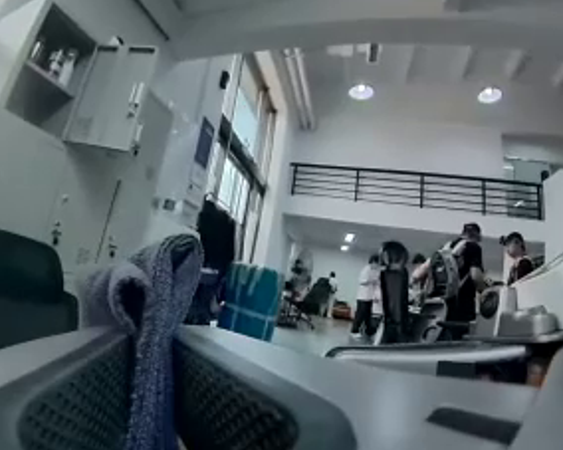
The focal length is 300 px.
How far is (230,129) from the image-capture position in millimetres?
4349

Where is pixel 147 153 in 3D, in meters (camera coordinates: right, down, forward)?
(-0.624, -0.342, 1.321)

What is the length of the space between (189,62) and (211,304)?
7.564 feet

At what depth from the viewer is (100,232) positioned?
107.8 cm

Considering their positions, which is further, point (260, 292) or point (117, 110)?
point (260, 292)

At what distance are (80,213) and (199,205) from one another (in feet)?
6.951

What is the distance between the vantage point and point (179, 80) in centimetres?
232.0

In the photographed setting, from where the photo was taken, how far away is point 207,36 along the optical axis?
202.2 centimetres

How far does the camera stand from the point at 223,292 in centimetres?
302.0

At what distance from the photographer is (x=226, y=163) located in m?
4.563

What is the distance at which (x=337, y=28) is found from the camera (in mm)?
1890

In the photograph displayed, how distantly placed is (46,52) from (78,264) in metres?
0.863

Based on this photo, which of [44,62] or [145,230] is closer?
[44,62]

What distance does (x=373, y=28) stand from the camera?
73.27 inches

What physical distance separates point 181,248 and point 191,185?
2856mm

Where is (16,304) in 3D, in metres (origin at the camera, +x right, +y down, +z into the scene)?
(-0.688, 0.255, 0.606)

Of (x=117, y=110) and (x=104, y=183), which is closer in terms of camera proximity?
(x=117, y=110)

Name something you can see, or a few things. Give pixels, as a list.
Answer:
- cloth [155, 413]
